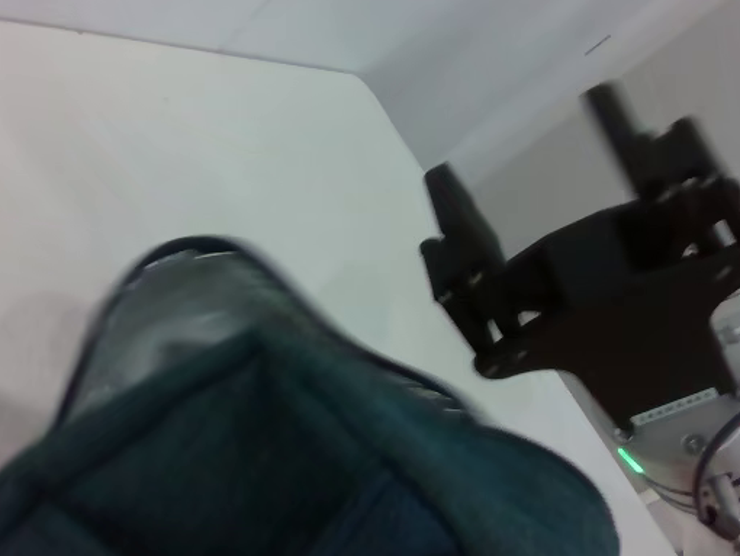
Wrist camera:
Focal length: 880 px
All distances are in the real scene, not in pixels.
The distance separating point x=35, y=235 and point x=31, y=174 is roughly 4.0 cm.
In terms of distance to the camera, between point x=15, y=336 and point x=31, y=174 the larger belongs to point x=31, y=174.
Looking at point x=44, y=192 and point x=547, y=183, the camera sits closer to point x=44, y=192.
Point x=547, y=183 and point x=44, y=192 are 136.6 cm apart.
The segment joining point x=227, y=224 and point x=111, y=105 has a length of 10.1 cm.
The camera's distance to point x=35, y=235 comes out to 43.1 cm.
